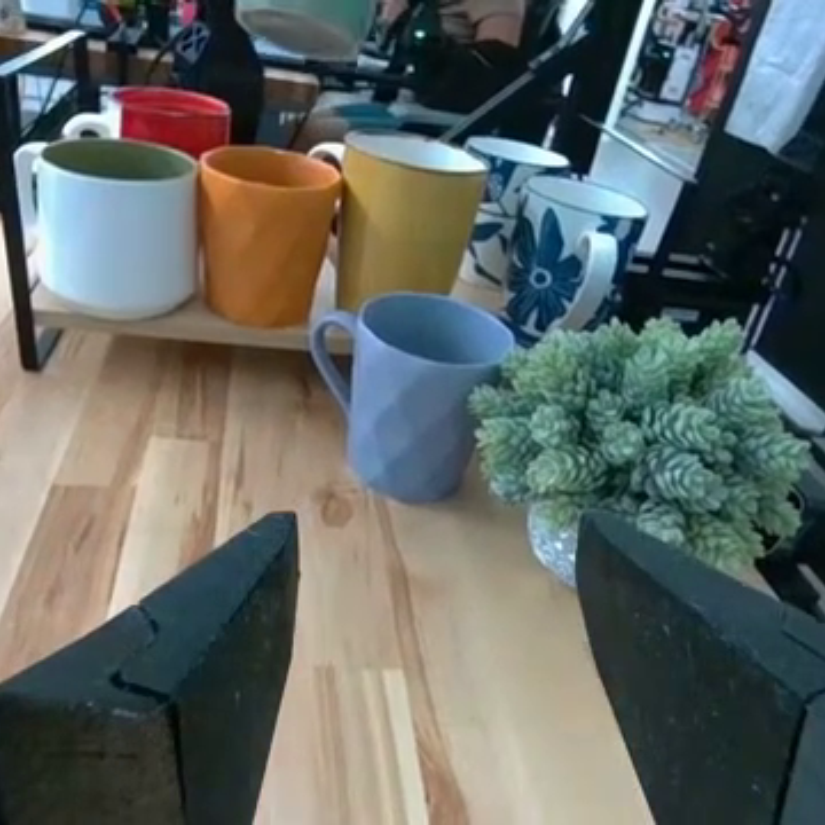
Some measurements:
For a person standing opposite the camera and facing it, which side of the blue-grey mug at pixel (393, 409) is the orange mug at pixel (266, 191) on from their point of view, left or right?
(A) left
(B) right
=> (B)
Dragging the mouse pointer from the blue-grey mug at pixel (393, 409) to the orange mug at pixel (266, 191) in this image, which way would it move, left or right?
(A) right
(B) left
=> (B)
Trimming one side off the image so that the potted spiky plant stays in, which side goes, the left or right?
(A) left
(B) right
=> (A)
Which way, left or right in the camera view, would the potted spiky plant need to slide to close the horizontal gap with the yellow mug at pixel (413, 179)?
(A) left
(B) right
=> (A)
